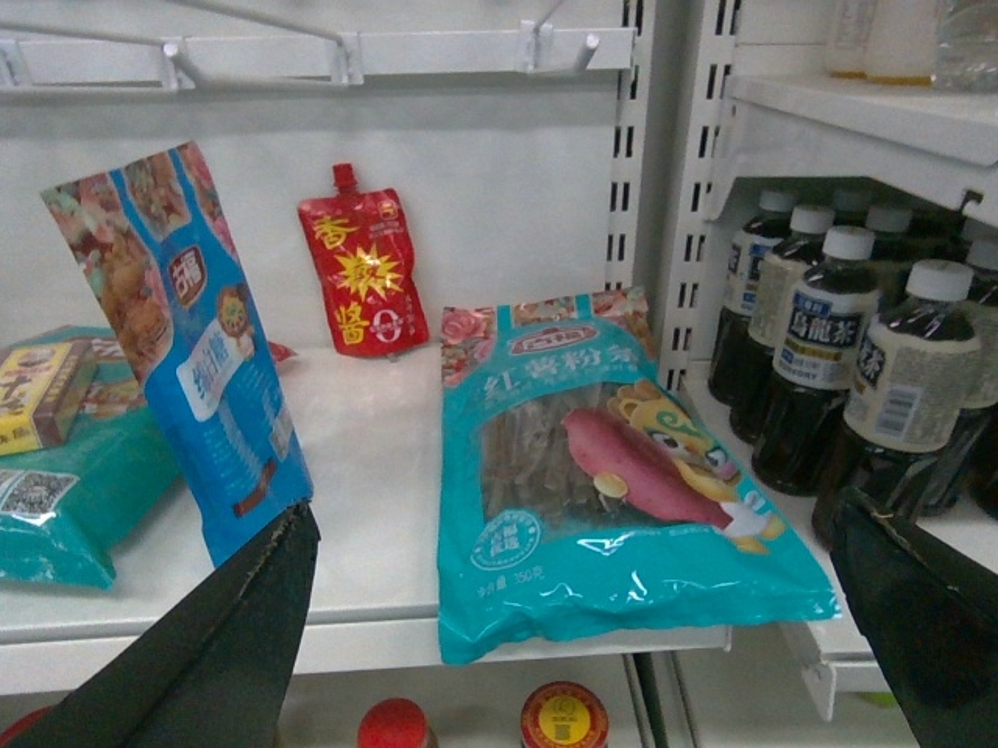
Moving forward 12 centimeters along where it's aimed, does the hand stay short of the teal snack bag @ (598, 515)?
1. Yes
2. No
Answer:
1. Yes
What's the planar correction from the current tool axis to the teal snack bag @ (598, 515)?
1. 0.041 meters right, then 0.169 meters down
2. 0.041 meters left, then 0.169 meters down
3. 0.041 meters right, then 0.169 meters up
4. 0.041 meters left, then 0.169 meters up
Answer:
1. 0.041 meters right, then 0.169 meters down
